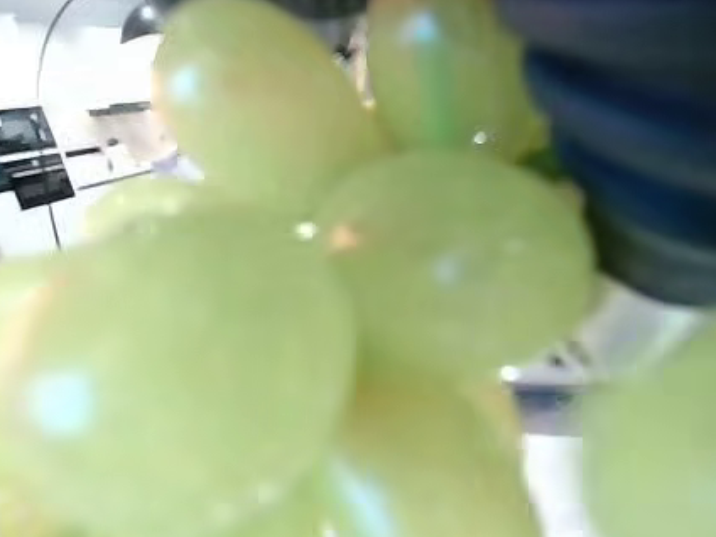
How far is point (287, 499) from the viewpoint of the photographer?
6.9 centimetres

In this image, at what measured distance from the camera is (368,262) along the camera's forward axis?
0.215 ft

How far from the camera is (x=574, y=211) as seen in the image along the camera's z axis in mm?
65

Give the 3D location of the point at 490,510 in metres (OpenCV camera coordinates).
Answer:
(0.016, 0.030, 0.064)

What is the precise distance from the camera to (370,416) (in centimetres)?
6.7

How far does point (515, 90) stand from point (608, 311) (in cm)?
3.3

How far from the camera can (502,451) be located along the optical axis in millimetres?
68

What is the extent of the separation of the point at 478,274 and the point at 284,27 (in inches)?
1.66

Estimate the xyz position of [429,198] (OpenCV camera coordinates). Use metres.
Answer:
(0.009, -0.008, 0.065)

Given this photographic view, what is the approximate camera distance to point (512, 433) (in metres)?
0.073

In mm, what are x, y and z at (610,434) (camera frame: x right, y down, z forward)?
(36, 24, 72)

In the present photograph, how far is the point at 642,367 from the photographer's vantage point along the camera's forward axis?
0.075 m

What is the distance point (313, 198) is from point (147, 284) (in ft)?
0.091

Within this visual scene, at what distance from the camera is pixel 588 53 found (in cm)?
5.5

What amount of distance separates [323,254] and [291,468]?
2.6cm

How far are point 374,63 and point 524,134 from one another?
22 mm

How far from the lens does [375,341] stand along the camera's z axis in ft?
0.220

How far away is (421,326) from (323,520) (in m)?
0.032
